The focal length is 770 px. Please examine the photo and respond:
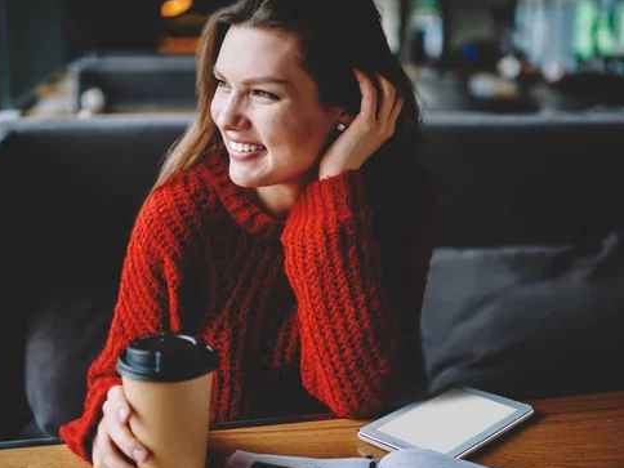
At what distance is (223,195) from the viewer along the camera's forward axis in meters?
1.25

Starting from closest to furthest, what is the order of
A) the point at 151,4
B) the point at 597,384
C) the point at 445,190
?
1. the point at 597,384
2. the point at 445,190
3. the point at 151,4

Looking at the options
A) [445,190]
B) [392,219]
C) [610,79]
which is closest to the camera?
[392,219]

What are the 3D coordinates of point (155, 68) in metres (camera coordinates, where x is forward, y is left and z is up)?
(5.10, 1.04, 1.10)

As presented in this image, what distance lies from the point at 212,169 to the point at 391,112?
318mm

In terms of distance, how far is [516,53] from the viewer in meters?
10.3

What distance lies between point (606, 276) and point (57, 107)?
4.20 meters

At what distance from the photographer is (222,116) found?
113cm

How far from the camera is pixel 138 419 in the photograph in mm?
734

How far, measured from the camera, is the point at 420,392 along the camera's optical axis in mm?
1889

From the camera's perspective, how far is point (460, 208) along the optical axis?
211cm

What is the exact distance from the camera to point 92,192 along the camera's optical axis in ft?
6.00

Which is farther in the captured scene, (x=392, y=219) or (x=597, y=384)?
(x=597, y=384)

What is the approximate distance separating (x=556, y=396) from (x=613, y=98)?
8.12 metres

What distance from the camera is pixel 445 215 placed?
2.10 metres

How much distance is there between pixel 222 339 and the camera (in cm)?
121

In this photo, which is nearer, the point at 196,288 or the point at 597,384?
the point at 196,288

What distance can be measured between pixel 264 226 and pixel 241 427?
400 mm

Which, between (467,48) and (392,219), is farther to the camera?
(467,48)

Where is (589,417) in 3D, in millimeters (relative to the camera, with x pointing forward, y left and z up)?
(1013, -363, -239)

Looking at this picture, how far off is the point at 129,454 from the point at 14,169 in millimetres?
1153

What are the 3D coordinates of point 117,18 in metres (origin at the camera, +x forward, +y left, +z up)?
(11.14, 2.83, 3.14)

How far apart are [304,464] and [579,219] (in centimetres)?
157
